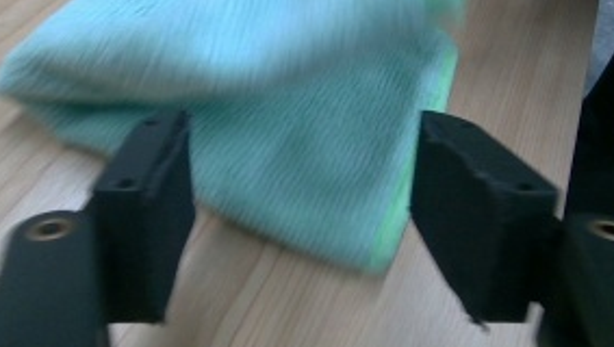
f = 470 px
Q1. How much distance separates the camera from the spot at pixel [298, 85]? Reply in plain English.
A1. It's about 6.4 inches away.

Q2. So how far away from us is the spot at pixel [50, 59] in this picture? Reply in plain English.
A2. 5.1 inches.

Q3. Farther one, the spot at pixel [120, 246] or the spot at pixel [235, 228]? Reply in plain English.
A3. Probably the spot at pixel [235, 228].

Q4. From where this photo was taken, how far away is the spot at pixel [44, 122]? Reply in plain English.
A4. 5.4 inches, roughly.

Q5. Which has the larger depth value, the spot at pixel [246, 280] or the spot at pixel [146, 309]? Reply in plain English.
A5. The spot at pixel [246, 280] is the more distant one.

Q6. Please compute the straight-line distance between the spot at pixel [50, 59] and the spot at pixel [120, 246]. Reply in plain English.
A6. I'd say 3.2 inches.

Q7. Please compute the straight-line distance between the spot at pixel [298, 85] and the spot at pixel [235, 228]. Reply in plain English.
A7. ~2.2 inches

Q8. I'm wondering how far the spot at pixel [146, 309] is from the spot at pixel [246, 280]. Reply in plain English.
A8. They're about 2.2 inches apart.

